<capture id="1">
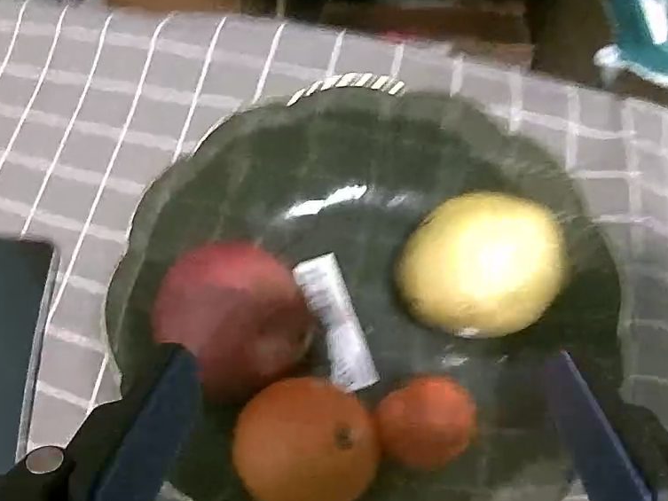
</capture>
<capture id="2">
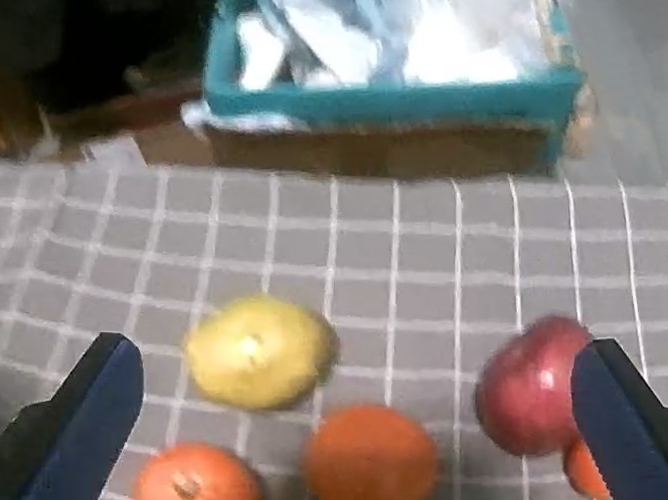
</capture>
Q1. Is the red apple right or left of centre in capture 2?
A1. right

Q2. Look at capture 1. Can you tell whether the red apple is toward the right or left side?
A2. left

